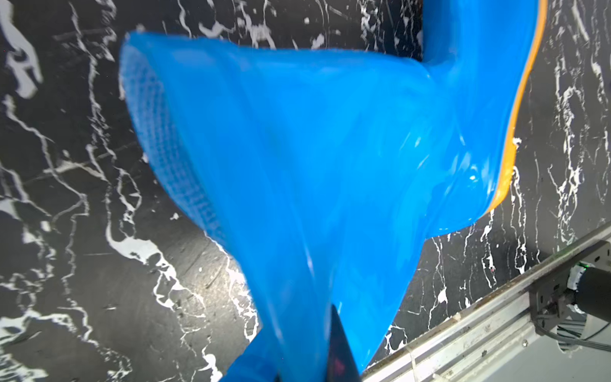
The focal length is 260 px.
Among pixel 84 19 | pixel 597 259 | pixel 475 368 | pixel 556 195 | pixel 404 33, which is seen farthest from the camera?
pixel 597 259

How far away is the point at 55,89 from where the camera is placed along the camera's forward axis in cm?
15.7

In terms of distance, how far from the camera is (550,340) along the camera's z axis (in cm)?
37.1

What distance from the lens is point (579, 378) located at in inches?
16.21

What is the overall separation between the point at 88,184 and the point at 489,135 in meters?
0.278

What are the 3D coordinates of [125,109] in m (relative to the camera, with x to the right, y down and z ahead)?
(-0.117, -0.050, 0.170)

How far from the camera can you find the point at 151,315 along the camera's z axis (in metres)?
0.192

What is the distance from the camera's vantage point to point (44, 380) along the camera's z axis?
0.177m

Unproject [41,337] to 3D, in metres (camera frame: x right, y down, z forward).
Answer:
(-0.163, 0.084, 0.173)

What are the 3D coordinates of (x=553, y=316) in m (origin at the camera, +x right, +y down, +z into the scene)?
(0.349, 0.165, 0.354)

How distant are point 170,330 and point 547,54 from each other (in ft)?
1.633

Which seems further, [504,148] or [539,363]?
[539,363]

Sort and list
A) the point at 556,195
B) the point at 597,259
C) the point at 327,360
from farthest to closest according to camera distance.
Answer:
the point at 597,259
the point at 556,195
the point at 327,360

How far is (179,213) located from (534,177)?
0.415 metres

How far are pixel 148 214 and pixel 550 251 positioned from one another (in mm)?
495

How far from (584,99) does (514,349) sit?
345 millimetres

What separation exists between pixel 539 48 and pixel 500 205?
193 mm

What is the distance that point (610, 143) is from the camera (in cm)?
38.1

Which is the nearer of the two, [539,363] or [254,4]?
[254,4]

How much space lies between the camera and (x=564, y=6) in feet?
1.008

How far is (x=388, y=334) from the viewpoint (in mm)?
268

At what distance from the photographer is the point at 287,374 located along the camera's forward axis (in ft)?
0.222

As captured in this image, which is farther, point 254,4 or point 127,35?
point 254,4
